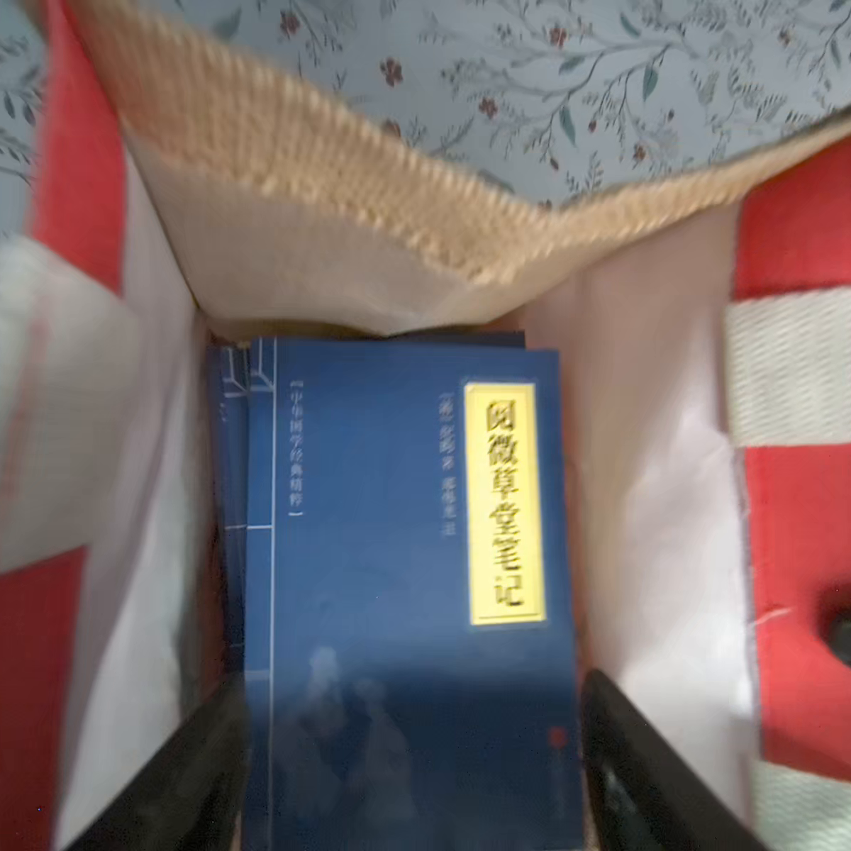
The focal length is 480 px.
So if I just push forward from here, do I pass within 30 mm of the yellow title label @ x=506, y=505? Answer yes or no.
no

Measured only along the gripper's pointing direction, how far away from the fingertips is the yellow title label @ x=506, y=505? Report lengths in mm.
~85 mm

